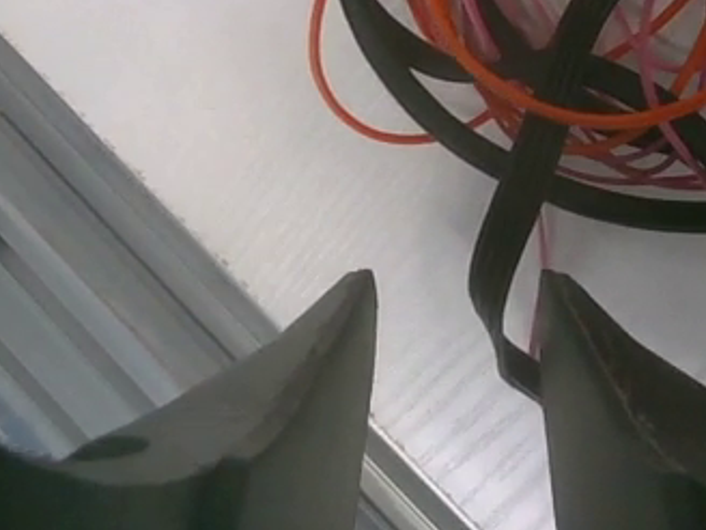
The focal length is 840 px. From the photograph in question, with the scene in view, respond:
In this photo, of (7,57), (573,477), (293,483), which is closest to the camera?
(293,483)

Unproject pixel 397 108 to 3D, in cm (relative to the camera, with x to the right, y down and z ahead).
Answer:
(0.9, -3.2, 17.3)

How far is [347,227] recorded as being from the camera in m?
0.188

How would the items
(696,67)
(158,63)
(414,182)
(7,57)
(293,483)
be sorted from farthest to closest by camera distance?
(7,57)
(158,63)
(414,182)
(696,67)
(293,483)

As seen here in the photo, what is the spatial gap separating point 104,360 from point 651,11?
0.567 feet

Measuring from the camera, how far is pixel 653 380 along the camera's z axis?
0.093m

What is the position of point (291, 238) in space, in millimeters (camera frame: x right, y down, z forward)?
(-14, -6, 197)

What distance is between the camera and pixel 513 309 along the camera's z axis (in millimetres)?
172

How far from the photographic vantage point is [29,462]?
4.2 cm

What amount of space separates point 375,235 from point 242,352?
0.053m

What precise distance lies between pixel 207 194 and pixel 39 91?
0.057 metres

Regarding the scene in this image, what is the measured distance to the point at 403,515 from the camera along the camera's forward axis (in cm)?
20.7

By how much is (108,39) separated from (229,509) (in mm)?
168

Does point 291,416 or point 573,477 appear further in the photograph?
point 573,477

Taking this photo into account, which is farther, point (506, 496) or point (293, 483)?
point (506, 496)

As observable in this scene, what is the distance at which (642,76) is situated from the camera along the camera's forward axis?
12.4 centimetres

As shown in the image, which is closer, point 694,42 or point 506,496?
point 694,42

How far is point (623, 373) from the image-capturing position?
0.095 metres

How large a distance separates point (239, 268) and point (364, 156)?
4.7 cm

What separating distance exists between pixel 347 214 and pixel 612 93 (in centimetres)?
7.4

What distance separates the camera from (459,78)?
152 mm

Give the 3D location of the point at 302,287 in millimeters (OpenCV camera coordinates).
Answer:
(-11, 5, 200)

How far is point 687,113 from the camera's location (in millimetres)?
120
